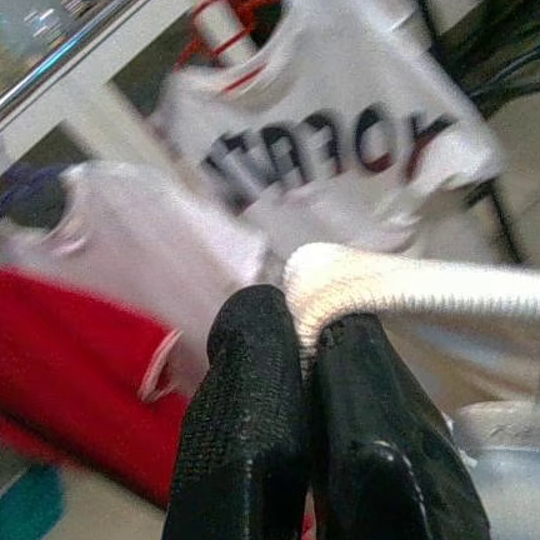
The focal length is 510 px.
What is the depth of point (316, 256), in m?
0.091
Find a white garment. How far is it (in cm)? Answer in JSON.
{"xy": [328, 138], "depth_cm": 68.3}
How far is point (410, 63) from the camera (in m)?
0.572
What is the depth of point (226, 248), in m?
0.574
